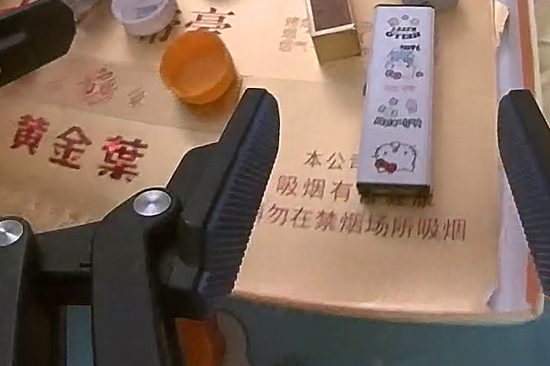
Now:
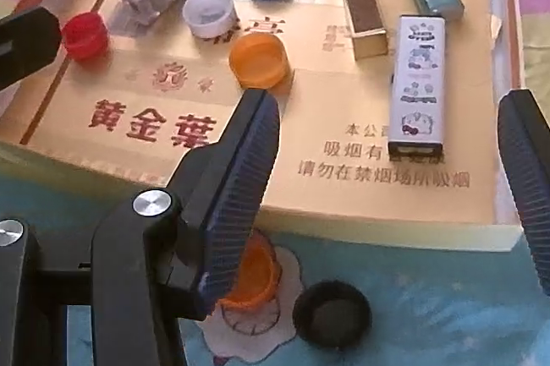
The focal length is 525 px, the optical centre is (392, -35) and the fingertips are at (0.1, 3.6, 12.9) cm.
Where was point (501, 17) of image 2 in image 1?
[507, 2]
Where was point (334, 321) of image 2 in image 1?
out of view
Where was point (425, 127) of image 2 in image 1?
[406, 161]
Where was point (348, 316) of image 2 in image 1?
out of view
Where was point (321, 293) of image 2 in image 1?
out of view
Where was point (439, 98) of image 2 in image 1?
[425, 120]
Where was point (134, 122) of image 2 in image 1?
[57, 143]
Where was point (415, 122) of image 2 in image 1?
[392, 155]
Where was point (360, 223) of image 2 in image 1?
[323, 286]
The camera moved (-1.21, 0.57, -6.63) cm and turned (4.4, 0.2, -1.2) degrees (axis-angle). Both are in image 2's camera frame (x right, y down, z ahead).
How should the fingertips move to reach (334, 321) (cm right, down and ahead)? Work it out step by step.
Same point in image 1: out of view, so can't triangulate
Depth by eye ~ 16.5 cm
Right of the camera ~ -2.2 cm
Down from the camera ~ 13.6 cm
From the fingertips = (right, down, depth) - fingertips = (-2.2, 13.6, 16.5) - (0.1, 3.6, 12.9) = (-2.3, 10.0, 3.6) cm
If I closed now, would that point be between the fingertips? no
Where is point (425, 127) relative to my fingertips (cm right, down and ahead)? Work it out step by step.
Same point in image 1: (406, 161)
Lens distortion: small
With the camera's turn undone = (406, 161) rotated by (-4.4, -0.2, 1.2) degrees = (400, 209)
Shift in y = 209 - 127 = 82 px
Pixels from centre = 209 - (-35) = 244 px
Depth = (focal length * move down - pixels from centre * move ahead) / shift = (525 * 0.57 - 244 * (-6.63)) / 82 = (299.25 - (-1617.72)) / 82 = 1916.97 / 82 = 23.4 cm
Right of the camera ~ 1.5 cm
Down from the camera ~ 7.5 cm
From the fingertips = (right, down, depth) - fingertips = (1.5, 7.5, 23.4) - (0.1, 3.6, 12.9) = (1.4, 3.9, 10.5) cm
If I closed now, would that point be between the fingertips? no
